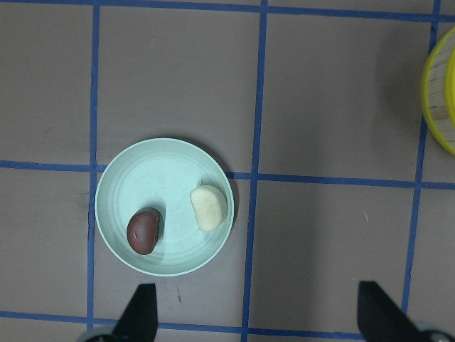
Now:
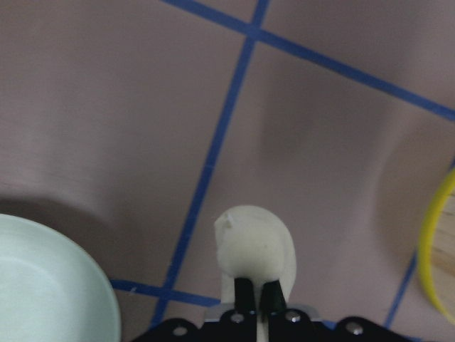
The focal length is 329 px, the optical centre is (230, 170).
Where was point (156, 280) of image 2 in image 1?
[246, 169]
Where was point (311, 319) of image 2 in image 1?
on the gripper
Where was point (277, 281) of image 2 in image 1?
on the gripper
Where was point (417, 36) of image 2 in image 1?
out of view
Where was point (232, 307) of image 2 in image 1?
on the gripper
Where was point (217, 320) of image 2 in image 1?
on the gripper
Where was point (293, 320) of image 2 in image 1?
on the gripper
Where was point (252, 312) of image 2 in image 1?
on the gripper
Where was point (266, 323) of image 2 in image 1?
on the gripper
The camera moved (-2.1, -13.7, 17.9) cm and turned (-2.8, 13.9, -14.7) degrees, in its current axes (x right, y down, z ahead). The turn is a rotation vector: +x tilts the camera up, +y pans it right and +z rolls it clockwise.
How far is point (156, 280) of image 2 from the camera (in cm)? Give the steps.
Match in image 1: (246, 169)
Lens distortion: small
Corrected for the turn = (246, 169) rotated by (2.8, -13.9, 14.7) degrees = (168, 147)
Shift in y = 147 − 280 = -133 px
Pixels from centre = 147 − 170 = -23 px
Depth = (focal length × move down − pixels from centre × move ahead) ÷ shift = (329 × (-13.7) − (-23) × 17.9) ÷ (-133) = (-4507.3 − (-411.7)) ÷ (-133) = -4095.6 ÷ (-133) = 30.8 cm
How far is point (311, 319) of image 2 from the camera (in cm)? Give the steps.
Match in image 1: it moves with the camera, so can't triangulate
Estimated depth ≈ 11.4 cm
